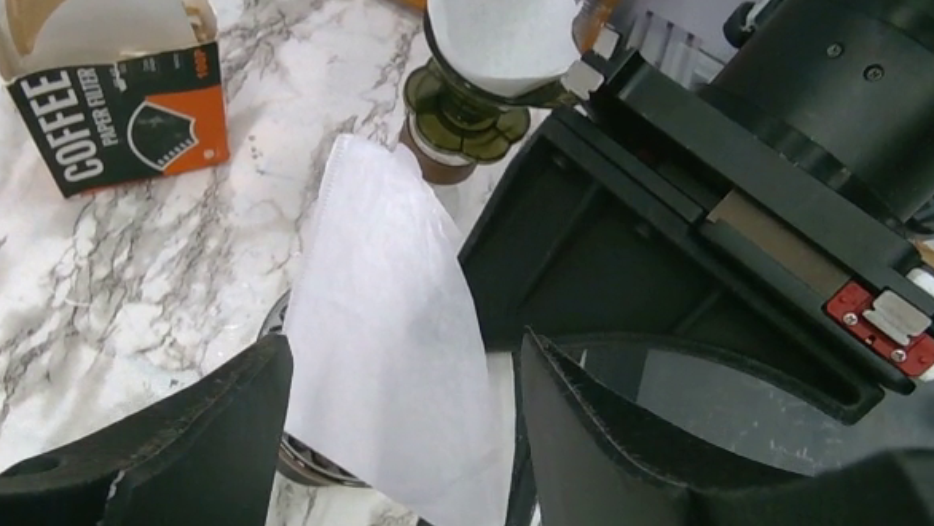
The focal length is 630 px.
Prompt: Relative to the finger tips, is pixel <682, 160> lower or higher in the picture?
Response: higher

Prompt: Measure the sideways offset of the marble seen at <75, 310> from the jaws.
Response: left by 26.1 centimeters

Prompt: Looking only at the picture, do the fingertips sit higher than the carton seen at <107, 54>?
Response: no

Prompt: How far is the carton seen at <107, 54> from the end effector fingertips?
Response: approx. 36.8 centimeters

